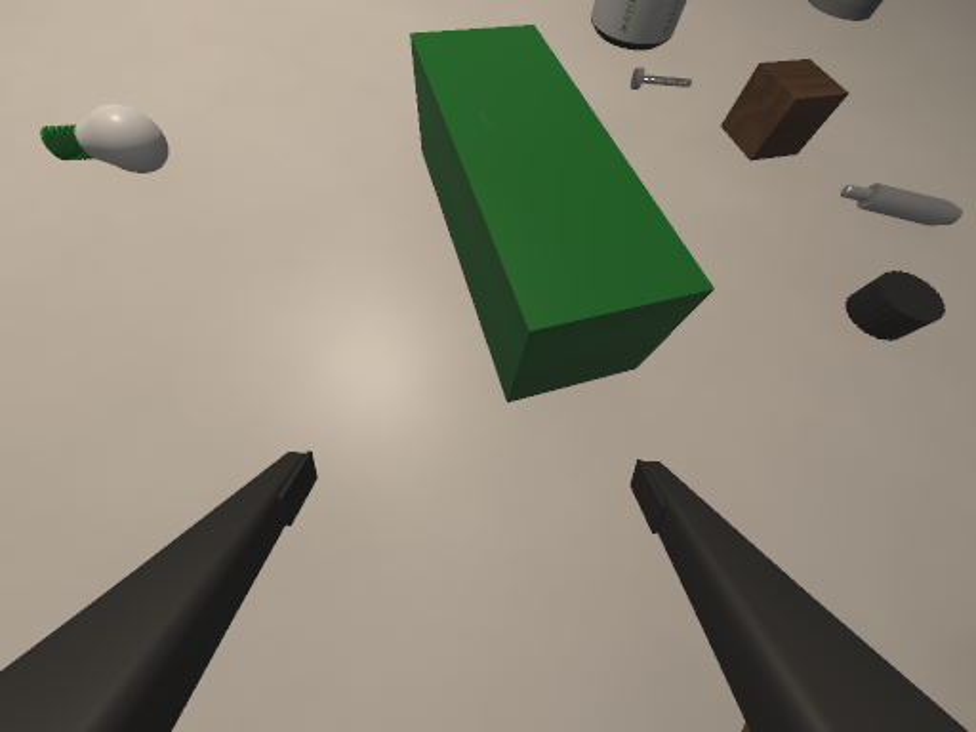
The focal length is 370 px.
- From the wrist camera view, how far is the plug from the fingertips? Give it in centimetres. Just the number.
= 22.6
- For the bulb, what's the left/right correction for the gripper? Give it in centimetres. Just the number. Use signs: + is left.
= +13.7
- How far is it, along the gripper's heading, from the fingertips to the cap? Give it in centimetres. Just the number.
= 5.0
